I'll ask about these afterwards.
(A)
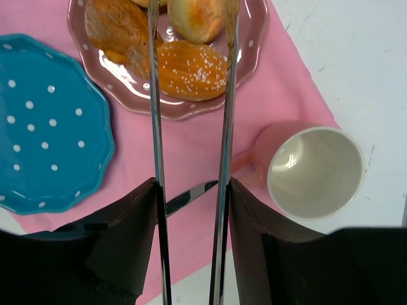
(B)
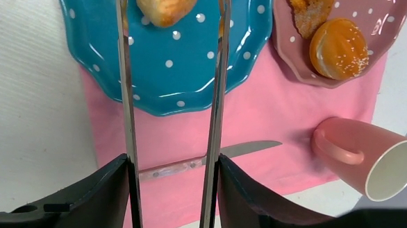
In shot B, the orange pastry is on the right.
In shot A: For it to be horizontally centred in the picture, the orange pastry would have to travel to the right.
